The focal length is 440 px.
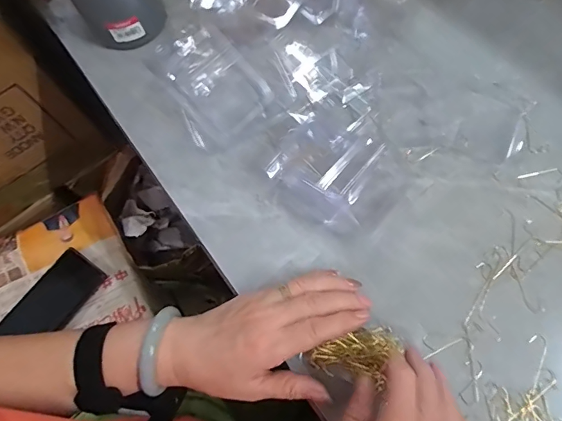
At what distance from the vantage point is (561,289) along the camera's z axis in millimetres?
355

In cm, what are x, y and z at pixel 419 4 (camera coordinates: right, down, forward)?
(14.9, -22.3, 46.2)

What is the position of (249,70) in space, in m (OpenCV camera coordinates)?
(-0.032, -0.143, 0.449)

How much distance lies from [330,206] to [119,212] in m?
0.480

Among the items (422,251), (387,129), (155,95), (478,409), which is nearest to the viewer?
(478,409)

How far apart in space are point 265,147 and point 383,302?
7.08 inches

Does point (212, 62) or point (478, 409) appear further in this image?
point (212, 62)

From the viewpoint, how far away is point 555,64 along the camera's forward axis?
43.5 centimetres

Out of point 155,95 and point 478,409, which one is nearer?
point 478,409

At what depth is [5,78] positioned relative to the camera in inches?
23.71

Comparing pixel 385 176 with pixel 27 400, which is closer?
pixel 27 400

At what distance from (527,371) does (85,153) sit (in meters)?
0.745

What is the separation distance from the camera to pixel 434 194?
40.0cm

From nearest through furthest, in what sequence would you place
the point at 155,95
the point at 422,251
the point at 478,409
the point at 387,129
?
the point at 478,409 < the point at 422,251 < the point at 387,129 < the point at 155,95

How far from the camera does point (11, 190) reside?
2.493 ft

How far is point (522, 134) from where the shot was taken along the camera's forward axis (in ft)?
1.337

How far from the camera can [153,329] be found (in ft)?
1.123

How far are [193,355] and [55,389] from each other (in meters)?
0.108

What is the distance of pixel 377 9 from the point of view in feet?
1.504

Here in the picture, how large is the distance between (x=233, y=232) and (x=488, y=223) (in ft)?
0.762

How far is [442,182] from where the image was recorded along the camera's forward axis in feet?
1.321

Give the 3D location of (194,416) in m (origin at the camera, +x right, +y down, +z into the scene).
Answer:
(-0.091, 0.221, 0.476)

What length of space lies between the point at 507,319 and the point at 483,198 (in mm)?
110
